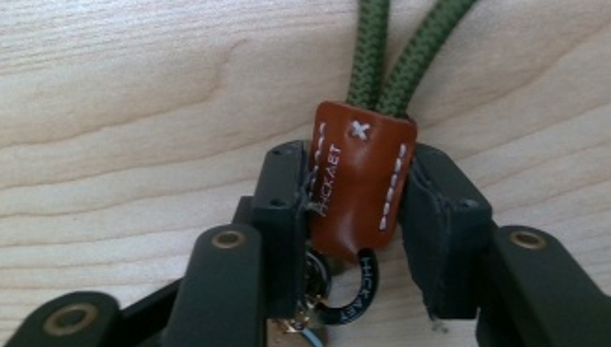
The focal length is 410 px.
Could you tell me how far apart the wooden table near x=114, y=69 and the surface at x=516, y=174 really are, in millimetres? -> About 108 millimetres, straight-line.
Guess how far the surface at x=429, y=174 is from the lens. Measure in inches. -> Depth: 3.1 inches.
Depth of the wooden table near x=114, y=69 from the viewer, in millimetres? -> I'd say 104 millimetres.
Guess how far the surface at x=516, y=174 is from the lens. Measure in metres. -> 0.104 metres, roughly.
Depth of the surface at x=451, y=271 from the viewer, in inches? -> About 2.9 inches from the camera.
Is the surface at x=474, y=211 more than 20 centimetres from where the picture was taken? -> Nope
